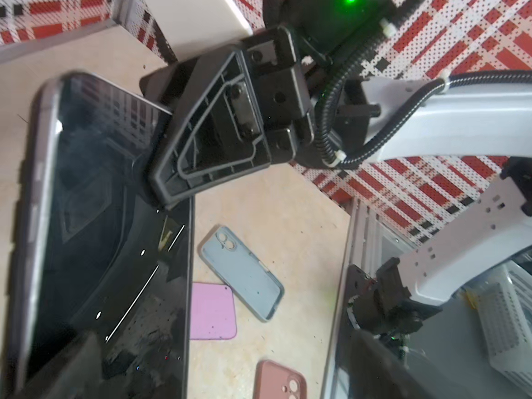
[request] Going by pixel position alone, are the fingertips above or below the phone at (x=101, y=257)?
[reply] below
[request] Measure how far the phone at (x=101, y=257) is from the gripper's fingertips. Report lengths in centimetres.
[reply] ~4.8 centimetres
